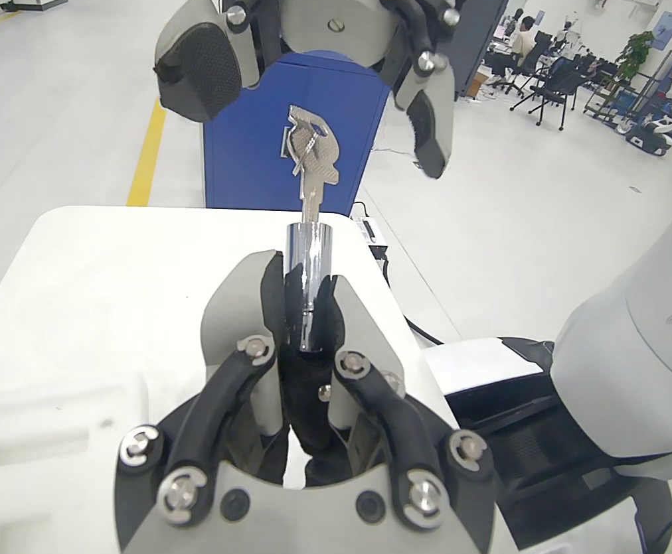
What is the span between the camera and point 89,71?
100.76 inches

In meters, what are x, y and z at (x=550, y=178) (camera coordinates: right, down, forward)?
(2.026, -0.933, 3.116)

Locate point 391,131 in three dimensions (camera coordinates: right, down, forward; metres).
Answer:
(0.541, -1.429, 3.164)

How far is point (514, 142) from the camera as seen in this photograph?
12.122ft

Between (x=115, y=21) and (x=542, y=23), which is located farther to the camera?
(x=542, y=23)

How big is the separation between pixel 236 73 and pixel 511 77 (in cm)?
710.0

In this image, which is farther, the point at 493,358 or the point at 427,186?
the point at 427,186

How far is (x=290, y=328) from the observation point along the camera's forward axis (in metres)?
0.114

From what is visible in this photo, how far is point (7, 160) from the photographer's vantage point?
1487mm

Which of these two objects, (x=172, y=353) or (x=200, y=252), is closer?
(x=172, y=353)

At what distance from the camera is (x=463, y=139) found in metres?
3.422

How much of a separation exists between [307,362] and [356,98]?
1.172 metres

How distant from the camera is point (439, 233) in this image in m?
2.006

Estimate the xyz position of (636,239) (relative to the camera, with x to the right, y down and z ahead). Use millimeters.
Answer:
(2390, -302, 2601)

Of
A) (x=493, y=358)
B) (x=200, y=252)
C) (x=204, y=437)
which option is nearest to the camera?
(x=204, y=437)

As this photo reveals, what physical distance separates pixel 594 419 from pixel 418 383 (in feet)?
0.754

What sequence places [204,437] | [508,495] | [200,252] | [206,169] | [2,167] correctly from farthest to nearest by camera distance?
[2,167], [206,169], [508,495], [200,252], [204,437]

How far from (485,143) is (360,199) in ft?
7.063

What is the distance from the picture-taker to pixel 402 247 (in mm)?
1812

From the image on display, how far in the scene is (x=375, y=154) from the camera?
2.687 metres

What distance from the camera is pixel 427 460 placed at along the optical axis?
6.7cm

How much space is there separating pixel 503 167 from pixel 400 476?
353.5 centimetres

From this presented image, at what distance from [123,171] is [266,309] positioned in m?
2.031
